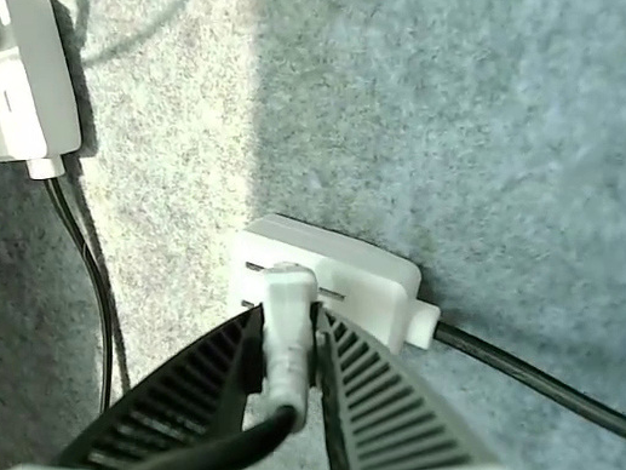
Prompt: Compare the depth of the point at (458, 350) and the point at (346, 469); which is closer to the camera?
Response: the point at (346, 469)

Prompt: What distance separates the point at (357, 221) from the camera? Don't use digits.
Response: one hundred forty-four millimetres

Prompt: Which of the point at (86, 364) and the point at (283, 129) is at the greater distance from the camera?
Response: the point at (86, 364)

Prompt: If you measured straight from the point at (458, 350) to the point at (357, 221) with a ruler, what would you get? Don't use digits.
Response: forty-two millimetres

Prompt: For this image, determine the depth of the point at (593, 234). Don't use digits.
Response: one hundred twenty-five millimetres

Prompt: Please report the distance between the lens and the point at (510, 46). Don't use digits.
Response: one hundred nineteen millimetres

